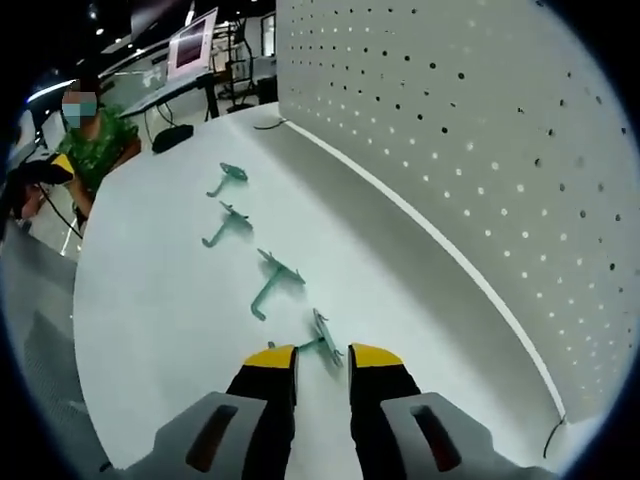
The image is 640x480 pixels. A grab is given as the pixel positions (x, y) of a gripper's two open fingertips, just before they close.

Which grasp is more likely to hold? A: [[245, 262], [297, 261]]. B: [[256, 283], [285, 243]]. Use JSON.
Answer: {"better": "B", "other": "slips"}

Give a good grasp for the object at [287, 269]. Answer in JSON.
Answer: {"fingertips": [[272, 282], [292, 256]]}

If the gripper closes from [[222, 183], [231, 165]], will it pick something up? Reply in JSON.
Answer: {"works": true}

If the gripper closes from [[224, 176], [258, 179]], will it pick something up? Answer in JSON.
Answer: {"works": false, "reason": "finger_hits_object"}

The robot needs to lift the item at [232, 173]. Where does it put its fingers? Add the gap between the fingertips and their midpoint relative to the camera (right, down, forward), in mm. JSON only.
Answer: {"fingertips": [[232, 184], [248, 171]], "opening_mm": 29, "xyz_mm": [-99, -84, 230]}

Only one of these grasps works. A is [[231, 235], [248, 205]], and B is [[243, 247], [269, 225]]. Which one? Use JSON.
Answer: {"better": "A", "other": "misses"}

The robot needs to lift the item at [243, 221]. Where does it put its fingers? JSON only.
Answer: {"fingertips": [[227, 228], [247, 210]]}

